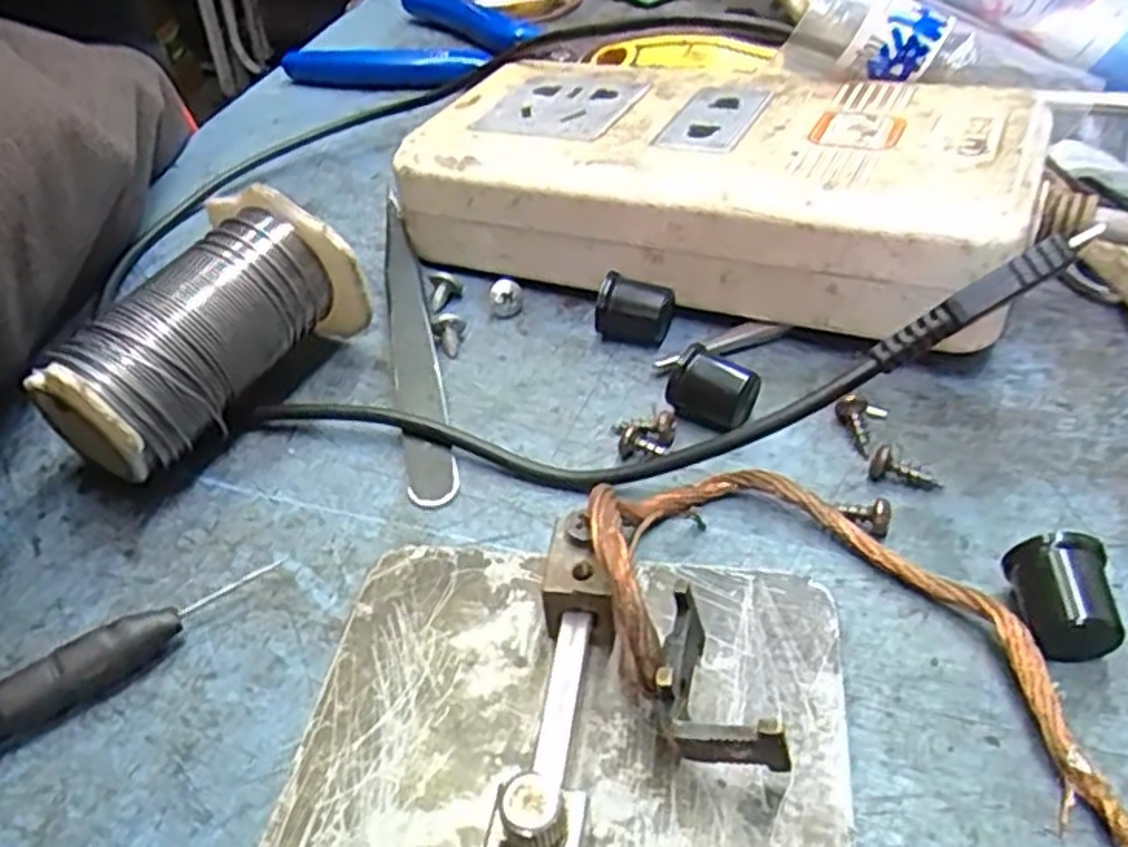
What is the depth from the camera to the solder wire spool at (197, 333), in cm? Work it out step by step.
Edge pixels: (79, 455), (330, 226)
True size across the line of sight ≈ 7.1 cm
Apparent size = √((330 - 79)² + (455 - 226)²) = 340 px
Focal length ≈ 870 px
Depth = focal length × true size / apparent size = 870 × 7.1 / 340 = 18.2 cm
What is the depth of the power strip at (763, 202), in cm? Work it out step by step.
Edge pixels: (393, 157), (1039, 219)
True size across the line of sight ≈ 15.9 cm
Apparent size = √((1039 - 393)² + (219 - 157)²) = 649 px
Depth = focal length × true size / apparent size = 870 × 15.9 / 649 = 21.3 cm
